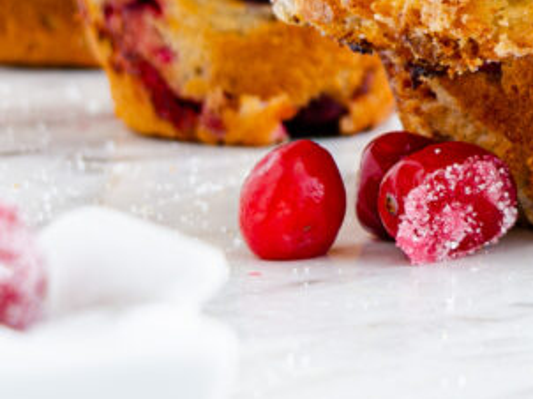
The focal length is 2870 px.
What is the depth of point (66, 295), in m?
0.35
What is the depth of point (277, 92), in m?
0.52
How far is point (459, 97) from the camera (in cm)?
45.5
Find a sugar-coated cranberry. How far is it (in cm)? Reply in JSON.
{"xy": [447, 202], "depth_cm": 44.3}
